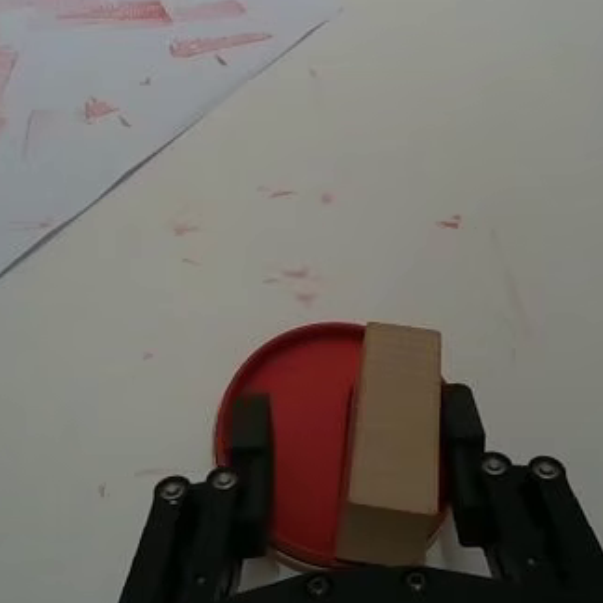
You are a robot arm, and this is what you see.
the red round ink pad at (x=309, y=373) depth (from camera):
204 millimetres
